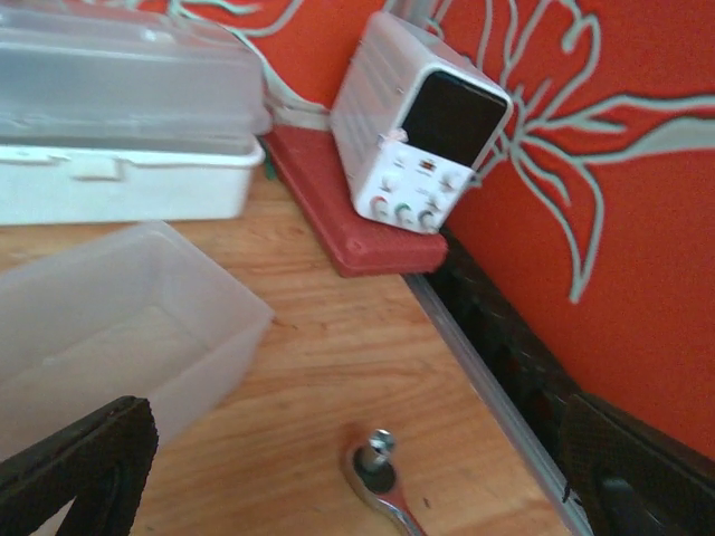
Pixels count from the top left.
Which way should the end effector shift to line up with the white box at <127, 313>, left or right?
left
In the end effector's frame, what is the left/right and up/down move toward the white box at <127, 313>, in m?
left: 0.161 m and down: 0.092 m
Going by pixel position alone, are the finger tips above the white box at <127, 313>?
no
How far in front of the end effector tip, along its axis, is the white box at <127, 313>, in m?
0.179 m
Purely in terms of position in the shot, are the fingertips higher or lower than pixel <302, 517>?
higher
